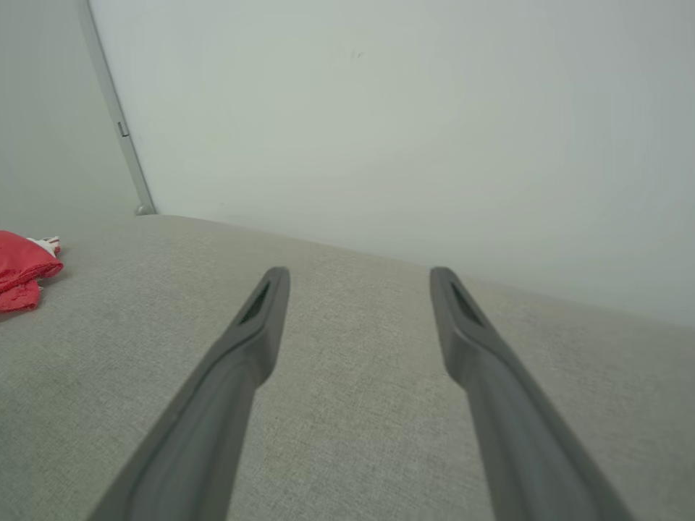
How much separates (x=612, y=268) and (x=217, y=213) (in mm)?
830

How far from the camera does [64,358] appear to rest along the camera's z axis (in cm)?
32.9

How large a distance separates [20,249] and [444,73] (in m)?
0.62

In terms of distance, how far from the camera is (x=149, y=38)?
736 mm

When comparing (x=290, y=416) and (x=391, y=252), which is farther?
(x=391, y=252)

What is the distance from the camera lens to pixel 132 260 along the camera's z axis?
48.7cm

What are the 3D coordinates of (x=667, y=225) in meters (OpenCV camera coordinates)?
(0.447, -0.049, 0.468)

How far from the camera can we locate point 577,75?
442 mm

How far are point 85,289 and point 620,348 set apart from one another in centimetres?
59.4

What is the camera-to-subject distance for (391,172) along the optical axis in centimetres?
62.2

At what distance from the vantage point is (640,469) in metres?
0.23

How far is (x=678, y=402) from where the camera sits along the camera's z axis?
0.882 feet

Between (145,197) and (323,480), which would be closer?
(323,480)

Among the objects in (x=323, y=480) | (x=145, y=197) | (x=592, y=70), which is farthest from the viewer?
(x=145, y=197)

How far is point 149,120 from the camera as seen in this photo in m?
0.85

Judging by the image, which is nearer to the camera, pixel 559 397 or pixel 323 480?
pixel 323 480

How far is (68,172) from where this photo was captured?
2.637ft

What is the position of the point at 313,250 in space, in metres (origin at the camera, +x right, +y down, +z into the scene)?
(-0.051, -0.016, 0.522)

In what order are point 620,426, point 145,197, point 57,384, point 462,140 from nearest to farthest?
point 620,426 → point 57,384 → point 462,140 → point 145,197

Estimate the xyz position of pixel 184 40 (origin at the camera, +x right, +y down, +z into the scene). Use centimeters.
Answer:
(-32.9, -44.4, 69.7)

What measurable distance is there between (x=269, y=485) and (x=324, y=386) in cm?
8.3

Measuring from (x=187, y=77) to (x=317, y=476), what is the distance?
797 mm

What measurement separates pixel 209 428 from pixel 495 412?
5.3 cm
